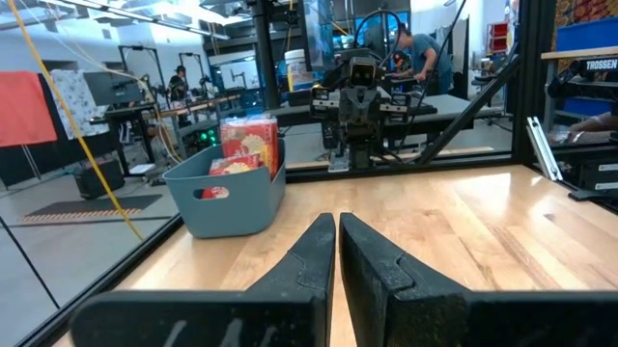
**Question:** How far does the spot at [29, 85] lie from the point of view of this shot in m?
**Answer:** 4.39 m.

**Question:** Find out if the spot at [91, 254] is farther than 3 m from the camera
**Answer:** No.

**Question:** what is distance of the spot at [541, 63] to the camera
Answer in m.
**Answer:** 0.64 m.

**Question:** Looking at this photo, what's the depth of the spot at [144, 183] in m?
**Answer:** 4.03 m.

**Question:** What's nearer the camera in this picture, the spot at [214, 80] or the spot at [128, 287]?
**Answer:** The spot at [128, 287].

